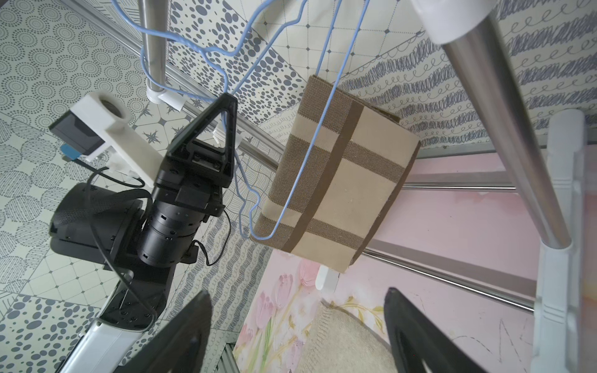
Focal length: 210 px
Guess how far pixel 338,142 is from the lens.
352 mm
Guess how far pixel 463,224 is from the lens.
386 mm
Guess how far pixel 237,305 is from the lens.
818 mm
Guess how far pixel 478,320 is from the lens.
317 mm
Guess how far pixel 260,114 is from the lens.
740 mm
Guess how far pixel 540,194 is from the lens.
185 mm
If I'm looking through this camera, how far away is pixel 537,248?
303 mm
